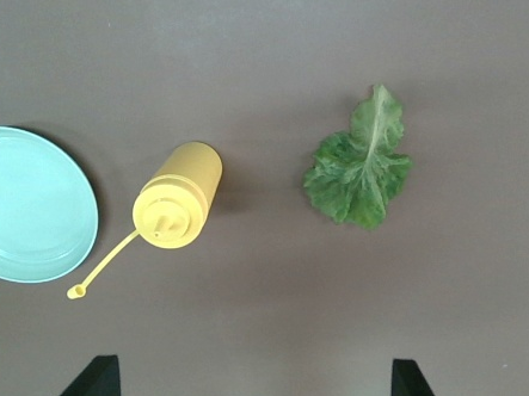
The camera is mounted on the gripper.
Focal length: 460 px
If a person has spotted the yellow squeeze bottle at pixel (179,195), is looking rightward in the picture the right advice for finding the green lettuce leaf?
yes
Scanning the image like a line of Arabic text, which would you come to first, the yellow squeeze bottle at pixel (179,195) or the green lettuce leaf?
the green lettuce leaf
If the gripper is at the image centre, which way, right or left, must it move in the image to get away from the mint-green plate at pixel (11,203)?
right
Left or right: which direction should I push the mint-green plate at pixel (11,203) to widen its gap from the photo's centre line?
left
